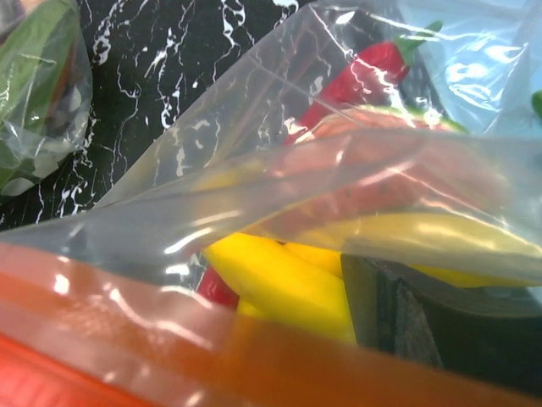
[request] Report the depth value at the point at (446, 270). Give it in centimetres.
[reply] 14.0 centimeters
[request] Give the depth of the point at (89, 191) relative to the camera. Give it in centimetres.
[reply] 31.8 centimeters
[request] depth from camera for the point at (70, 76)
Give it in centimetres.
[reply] 31.2 centimeters
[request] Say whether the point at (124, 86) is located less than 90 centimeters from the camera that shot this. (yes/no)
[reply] Yes
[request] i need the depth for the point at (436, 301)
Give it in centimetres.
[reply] 7.5 centimeters
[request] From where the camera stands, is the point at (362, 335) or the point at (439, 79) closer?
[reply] The point at (362, 335)
